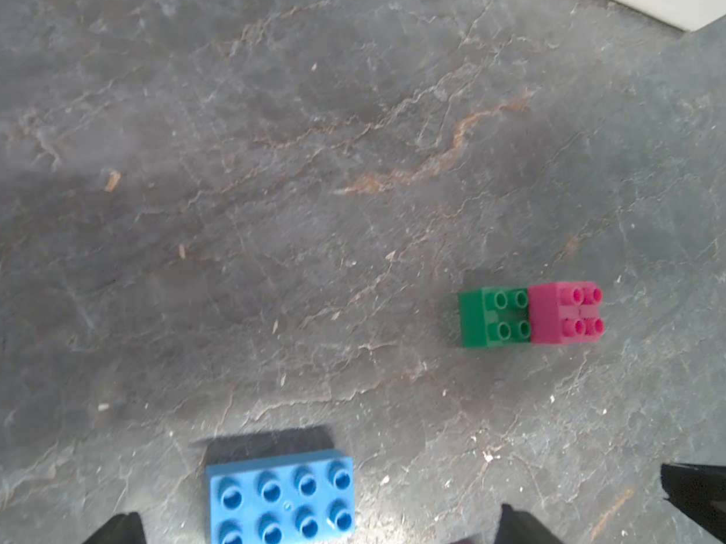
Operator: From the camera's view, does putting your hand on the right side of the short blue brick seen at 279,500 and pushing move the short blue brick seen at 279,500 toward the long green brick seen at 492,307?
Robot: No.
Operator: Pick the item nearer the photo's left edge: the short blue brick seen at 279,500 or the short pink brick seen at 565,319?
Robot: The short blue brick.
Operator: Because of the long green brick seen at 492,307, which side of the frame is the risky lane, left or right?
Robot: Right.
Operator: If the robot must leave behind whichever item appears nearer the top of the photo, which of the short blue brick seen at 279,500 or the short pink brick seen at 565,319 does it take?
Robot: The short blue brick.
